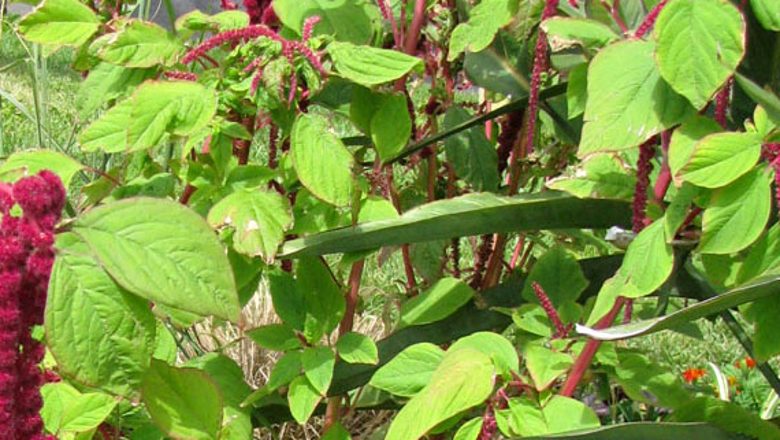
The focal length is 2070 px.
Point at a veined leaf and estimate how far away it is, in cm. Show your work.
Location: (465, 221)
Edge pixels: (282, 246), (630, 204)
Size in the image = √((630 − 282)² + (246 − 204)²) = 351 px
Actual size ≈ 30.6 cm
Depth = focal length × actual size ÷ size in the image = 2070 × 30.6 ÷ 351 = 180.5 cm
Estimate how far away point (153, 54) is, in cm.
171.5
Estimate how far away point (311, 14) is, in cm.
175.4
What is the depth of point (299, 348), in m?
1.812
